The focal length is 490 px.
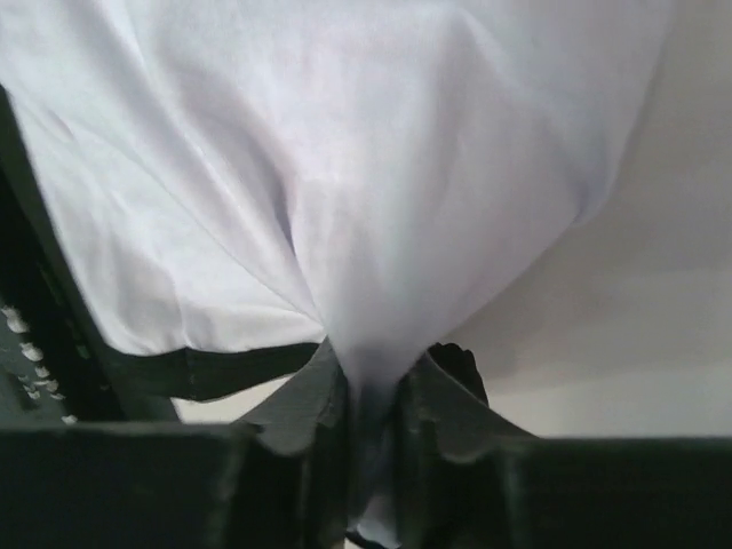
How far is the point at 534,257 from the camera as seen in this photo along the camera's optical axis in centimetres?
16.8

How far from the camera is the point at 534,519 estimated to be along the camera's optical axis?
32mm

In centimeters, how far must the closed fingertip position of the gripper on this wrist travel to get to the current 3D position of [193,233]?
6.6

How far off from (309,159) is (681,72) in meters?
0.113

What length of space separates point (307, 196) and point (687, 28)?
0.392 ft

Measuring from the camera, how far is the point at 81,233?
0.167 meters

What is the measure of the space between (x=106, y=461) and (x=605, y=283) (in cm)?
17.6

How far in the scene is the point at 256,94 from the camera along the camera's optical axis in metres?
0.138

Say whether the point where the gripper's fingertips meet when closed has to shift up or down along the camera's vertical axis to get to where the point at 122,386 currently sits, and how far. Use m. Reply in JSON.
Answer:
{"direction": "down", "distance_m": 0.028}

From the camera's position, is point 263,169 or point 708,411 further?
point 708,411

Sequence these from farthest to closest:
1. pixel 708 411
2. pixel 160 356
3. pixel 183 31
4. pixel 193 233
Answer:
1. pixel 708 411
2. pixel 160 356
3. pixel 193 233
4. pixel 183 31

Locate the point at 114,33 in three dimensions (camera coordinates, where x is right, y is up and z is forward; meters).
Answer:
(-0.067, 0.064, 0.132)

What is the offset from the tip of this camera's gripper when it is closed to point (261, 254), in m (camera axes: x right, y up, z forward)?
(-0.034, 0.023, 0.002)

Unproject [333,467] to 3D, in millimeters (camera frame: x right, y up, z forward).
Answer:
(-5, -29, 74)

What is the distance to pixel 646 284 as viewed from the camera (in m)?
0.176

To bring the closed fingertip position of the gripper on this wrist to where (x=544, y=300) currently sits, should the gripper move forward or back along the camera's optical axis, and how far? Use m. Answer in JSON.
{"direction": "forward", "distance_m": 0.029}

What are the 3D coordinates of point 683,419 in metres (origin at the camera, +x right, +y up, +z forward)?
(0.137, -0.062, 0.208)

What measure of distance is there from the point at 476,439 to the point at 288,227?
99 mm

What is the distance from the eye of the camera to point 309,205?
14.6 centimetres

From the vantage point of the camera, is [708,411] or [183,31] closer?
[183,31]

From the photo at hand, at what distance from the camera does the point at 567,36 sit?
13.1cm

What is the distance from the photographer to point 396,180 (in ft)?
0.453

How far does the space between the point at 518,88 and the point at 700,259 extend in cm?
9.7

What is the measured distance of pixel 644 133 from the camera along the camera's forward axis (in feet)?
0.495

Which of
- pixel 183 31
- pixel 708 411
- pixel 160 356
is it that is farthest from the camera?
pixel 708 411

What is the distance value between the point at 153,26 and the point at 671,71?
147 millimetres
